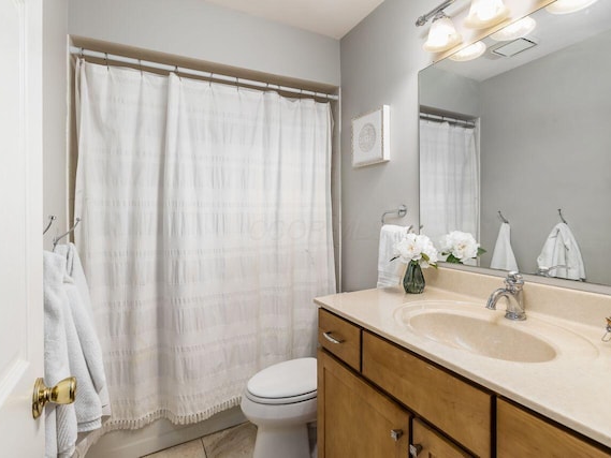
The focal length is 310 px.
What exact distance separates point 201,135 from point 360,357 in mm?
1438

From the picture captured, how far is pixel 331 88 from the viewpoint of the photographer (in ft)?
7.18

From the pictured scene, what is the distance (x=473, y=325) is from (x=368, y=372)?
0.41m

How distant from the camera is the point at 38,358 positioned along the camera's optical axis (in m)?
0.66

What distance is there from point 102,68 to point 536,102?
1936 millimetres

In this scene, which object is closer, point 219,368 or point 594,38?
point 594,38

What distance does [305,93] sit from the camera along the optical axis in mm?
2118

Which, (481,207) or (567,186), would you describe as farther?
(481,207)

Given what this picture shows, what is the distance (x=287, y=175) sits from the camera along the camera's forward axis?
2.03 metres

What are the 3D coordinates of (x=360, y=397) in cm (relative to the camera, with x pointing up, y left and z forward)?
(-58, -19, 107)

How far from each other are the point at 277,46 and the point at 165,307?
65.6 inches

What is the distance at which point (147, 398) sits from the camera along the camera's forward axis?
67.3 inches

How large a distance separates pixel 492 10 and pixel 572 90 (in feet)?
1.46

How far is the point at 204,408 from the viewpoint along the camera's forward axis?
1.79 metres

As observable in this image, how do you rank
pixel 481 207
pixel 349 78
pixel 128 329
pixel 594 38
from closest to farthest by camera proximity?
pixel 594 38 → pixel 481 207 → pixel 128 329 → pixel 349 78

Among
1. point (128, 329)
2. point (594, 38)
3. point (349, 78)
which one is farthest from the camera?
point (349, 78)

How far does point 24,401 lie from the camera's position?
0.57 m

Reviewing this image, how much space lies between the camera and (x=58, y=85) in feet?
4.53

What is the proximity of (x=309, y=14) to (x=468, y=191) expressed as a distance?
139 cm

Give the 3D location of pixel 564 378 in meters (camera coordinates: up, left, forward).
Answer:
(-0.32, -0.56, 0.66)

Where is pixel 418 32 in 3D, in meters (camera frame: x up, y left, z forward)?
(0.97, -0.56, 1.54)

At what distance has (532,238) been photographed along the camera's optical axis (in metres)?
1.14
